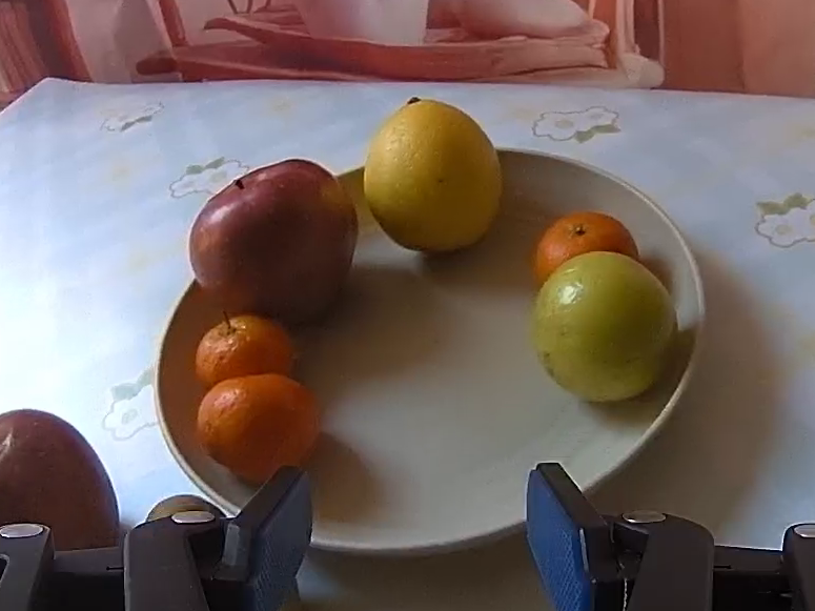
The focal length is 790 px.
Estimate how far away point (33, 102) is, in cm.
59.2
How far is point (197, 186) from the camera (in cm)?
41.9
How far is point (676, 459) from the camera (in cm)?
23.7
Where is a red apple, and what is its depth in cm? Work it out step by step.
Position in the image: (271, 243)
Endpoints: (193, 224), (353, 250)
Size in the image = √((353 - 193)² + (250 - 224)²) = 162 px
Real size ≈ 6.1 cm
Depth = focal length × real size / size in the image = 790 × 6.1 / 162 = 29.7 cm
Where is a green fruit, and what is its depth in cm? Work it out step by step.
Position in the image: (604, 324)
Endpoints: (604, 252), (604, 401)
Size in the image = 401 - 252 = 149 px
Real size ≈ 4.5 cm
Depth = focal length × real size / size in the image = 790 × 4.5 / 149 = 23.9 cm
